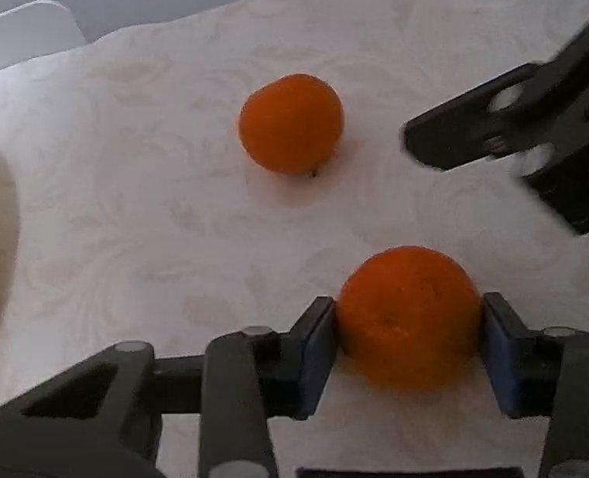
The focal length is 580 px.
Does this frame include the small orange? Reply YES or NO. Answer: YES
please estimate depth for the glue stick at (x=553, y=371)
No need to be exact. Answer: There isn't a glue stick in this view.
Now find how far the surface at (x=544, y=232) is from the surface at (x=59, y=250). No need to be exact. Answer: 17 cm
